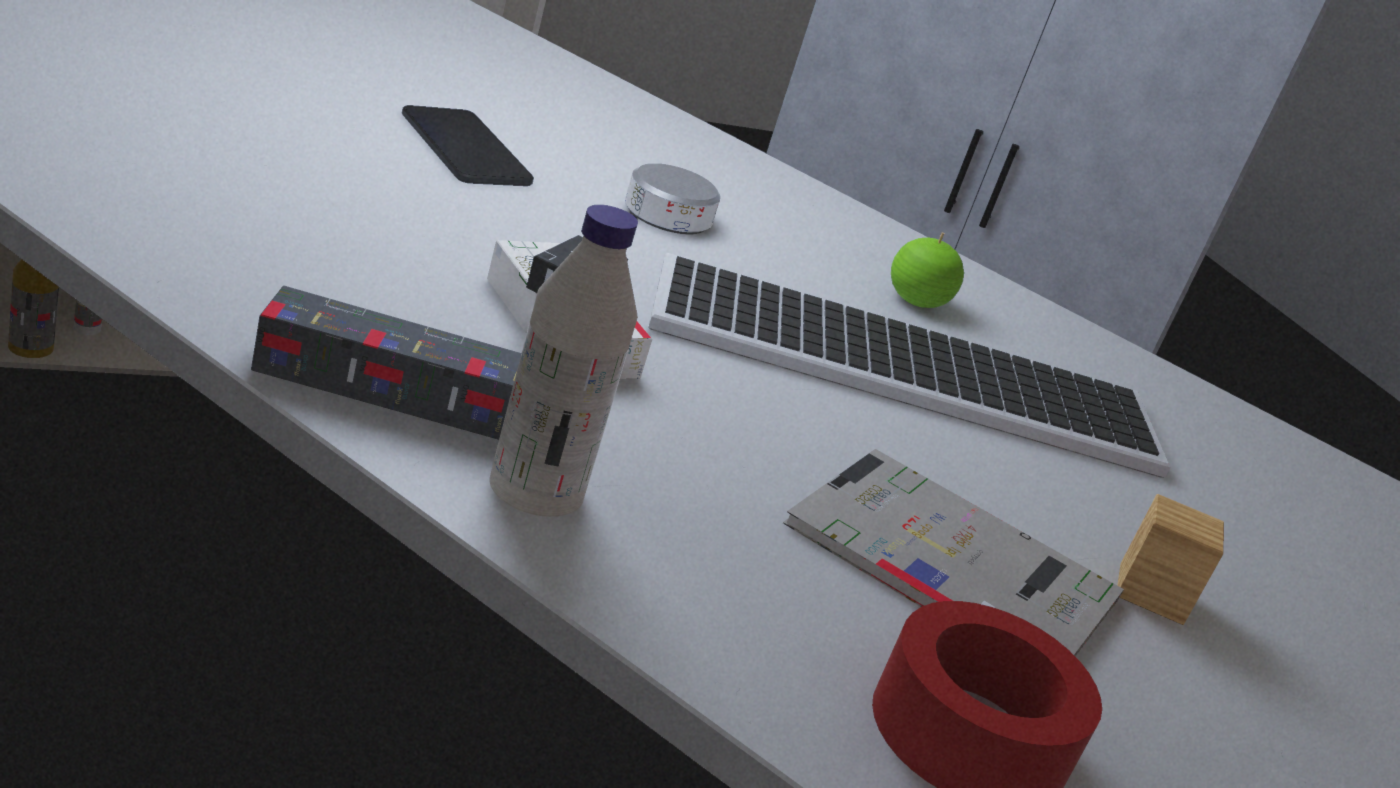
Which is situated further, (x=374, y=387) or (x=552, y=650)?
(x=374, y=387)

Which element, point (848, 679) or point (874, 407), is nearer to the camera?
point (848, 679)

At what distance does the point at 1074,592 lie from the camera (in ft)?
3.172

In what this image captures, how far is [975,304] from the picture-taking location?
1.391m

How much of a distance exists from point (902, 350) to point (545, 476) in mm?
433

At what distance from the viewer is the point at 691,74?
13.857 ft

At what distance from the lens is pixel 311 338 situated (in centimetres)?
92.0

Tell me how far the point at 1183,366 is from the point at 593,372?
10.317 ft

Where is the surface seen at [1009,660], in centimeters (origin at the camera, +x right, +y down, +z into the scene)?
(17.8, 15.3, 84.0)

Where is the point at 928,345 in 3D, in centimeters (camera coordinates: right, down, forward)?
(19.3, -4.1, 123.2)

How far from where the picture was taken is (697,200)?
4.334 feet

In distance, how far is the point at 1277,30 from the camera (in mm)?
2052

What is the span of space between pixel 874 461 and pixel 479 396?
0.292 meters

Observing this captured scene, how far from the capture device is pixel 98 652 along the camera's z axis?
1814 millimetres

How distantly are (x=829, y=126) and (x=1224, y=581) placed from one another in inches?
56.20

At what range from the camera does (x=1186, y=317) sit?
403.5 centimetres

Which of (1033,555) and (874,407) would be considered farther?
(874,407)
